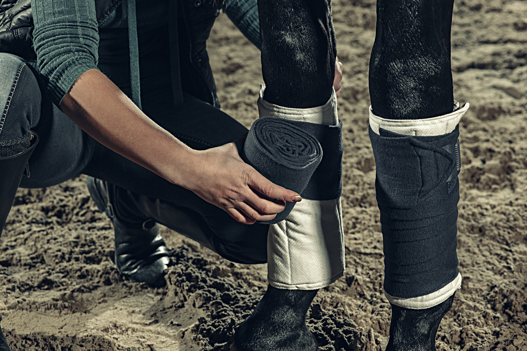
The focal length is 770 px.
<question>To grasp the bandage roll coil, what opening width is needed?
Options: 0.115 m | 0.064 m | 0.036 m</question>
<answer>0.115 m</answer>
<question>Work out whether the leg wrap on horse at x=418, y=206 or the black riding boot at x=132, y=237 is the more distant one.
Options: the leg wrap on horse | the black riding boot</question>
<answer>the black riding boot</answer>
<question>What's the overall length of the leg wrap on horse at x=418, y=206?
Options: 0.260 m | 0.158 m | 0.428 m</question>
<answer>0.260 m</answer>
